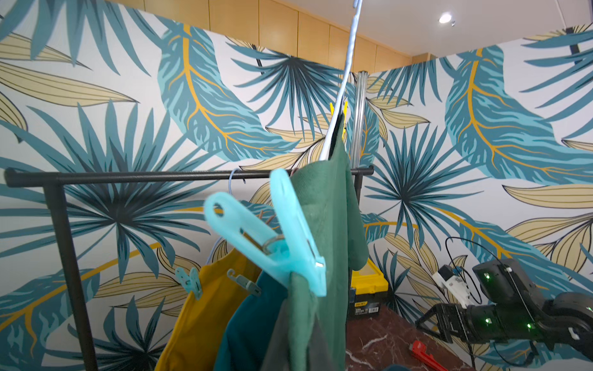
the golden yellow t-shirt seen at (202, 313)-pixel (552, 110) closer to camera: The golden yellow t-shirt seen at (202, 313)
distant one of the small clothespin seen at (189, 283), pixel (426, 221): Pixel (426, 221)
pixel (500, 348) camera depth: 0.678m
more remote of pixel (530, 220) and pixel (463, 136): Pixel (463, 136)
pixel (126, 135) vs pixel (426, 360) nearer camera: Pixel (126, 135)
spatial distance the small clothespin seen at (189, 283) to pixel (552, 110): 0.879m
